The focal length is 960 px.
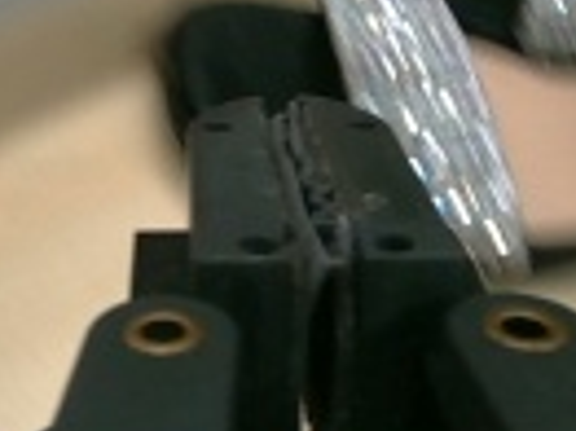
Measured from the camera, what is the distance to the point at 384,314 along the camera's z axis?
0.077m

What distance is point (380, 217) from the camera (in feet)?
0.269

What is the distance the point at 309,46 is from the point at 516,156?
6.5 cm

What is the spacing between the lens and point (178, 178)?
24.8 centimetres

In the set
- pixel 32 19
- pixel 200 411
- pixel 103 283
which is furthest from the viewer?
pixel 32 19

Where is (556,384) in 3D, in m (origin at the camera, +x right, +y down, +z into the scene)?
(0.018, 0.011, 0.067)

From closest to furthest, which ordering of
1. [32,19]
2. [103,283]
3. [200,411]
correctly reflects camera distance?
[200,411]
[103,283]
[32,19]

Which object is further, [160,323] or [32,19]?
[32,19]

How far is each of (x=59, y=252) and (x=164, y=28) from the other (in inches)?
3.48

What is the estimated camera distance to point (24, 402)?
199 mm

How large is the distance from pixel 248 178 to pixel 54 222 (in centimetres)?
15.0

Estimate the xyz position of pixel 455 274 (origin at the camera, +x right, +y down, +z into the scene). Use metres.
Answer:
(0.013, 0.004, 0.077)

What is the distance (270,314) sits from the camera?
77 millimetres

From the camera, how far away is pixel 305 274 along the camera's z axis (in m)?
0.079

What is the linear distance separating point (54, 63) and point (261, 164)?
0.186m

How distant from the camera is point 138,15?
283mm

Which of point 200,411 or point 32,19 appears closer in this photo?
point 200,411

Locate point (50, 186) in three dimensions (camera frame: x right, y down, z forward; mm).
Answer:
(-59, -7, 235)

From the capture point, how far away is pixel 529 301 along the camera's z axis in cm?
7.5

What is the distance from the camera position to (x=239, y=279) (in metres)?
0.076

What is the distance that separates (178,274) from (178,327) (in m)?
0.013

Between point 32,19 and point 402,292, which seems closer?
point 402,292
